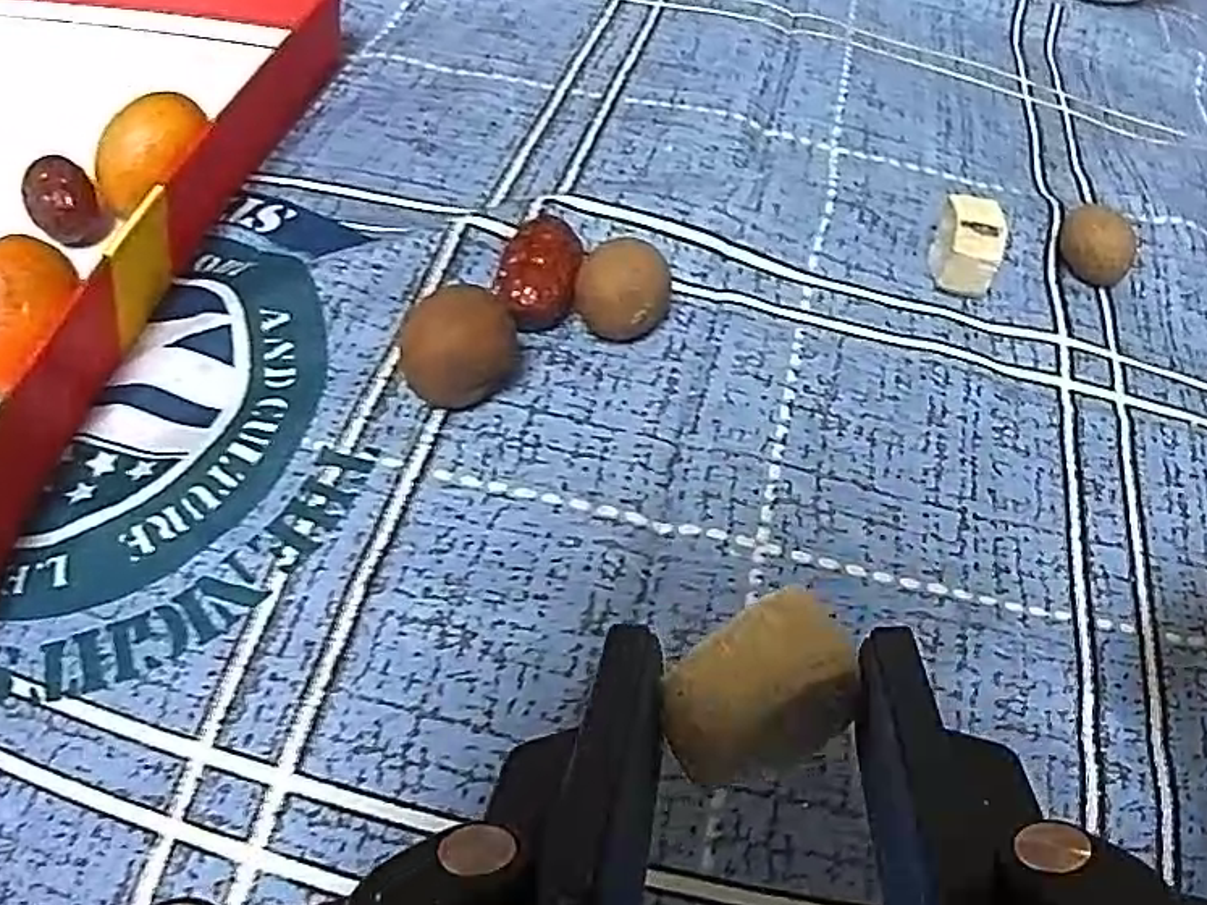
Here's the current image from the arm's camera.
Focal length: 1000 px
The brown fruit near (458, 335) less wide than 1 centimetre? Return a boolean.
false

How far is the brown fruit near (458, 335) from me, looking through this camera?
around 19.1 centimetres

what is distance of the red date near (538, 270) to the camera
around 21.7 centimetres

